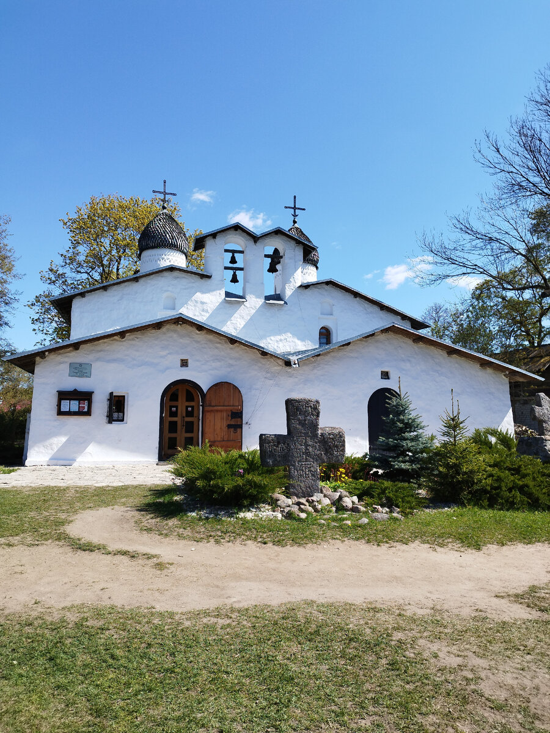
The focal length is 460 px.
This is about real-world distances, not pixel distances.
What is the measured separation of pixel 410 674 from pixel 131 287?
1792cm

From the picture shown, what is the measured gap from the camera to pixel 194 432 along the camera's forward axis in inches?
573

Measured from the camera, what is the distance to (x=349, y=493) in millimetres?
8336

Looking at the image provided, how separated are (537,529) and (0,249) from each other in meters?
29.5

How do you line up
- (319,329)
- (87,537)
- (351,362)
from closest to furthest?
(87,537), (351,362), (319,329)

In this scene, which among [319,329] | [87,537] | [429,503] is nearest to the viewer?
[87,537]

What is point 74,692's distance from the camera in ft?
9.10

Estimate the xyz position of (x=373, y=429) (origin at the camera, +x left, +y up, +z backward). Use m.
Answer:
(-3.31, -2.10, -15.28)

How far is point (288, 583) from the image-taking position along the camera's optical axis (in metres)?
4.72

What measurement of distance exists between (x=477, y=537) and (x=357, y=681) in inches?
171

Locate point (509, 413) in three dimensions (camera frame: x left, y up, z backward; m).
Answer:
(-8.22, -1.66, -15.95)

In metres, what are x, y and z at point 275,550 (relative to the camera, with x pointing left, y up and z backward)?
(0.00, -2.35, -5.81)

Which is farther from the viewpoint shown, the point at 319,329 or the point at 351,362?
the point at 319,329

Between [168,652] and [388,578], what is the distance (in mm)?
2609

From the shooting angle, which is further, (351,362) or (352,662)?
(351,362)

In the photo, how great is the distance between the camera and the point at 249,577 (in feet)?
16.0

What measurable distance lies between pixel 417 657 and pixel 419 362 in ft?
43.5

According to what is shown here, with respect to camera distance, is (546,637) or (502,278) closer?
(546,637)

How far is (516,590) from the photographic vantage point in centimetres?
460

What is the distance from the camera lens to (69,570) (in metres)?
4.98

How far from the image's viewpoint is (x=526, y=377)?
16.0 metres

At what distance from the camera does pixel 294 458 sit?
27.1 feet

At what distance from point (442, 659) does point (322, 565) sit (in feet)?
7.38
